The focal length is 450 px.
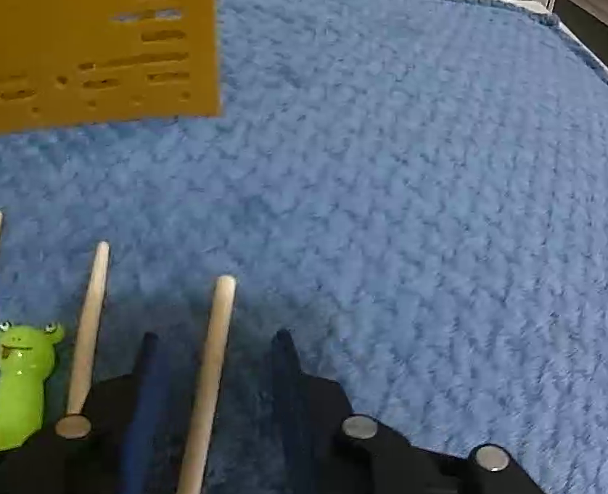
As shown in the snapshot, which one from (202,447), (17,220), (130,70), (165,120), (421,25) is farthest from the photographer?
(421,25)

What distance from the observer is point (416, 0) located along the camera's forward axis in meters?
0.339

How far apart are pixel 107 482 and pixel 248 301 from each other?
8.5 centimetres

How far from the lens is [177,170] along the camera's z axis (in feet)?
0.582

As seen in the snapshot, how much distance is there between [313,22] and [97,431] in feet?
0.943

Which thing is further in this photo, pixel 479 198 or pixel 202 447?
pixel 479 198

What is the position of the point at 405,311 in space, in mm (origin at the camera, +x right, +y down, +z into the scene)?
(35, 22, 148)

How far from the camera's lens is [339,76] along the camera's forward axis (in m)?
0.237

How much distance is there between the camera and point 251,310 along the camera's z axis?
14.2 centimetres

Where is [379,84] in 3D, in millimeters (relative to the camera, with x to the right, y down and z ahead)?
(45, -89, 237)

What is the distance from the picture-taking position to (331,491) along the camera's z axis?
68 millimetres

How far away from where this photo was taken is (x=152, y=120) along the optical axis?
0.645ft

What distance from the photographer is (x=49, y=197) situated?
0.161 meters

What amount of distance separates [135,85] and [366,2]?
225 millimetres

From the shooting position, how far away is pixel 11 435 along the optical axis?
3.70 inches

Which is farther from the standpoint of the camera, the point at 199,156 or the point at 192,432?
the point at 199,156

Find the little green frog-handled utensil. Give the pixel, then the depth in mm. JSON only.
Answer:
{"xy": [20, 381], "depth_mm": 104}

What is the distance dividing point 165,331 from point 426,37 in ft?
0.889
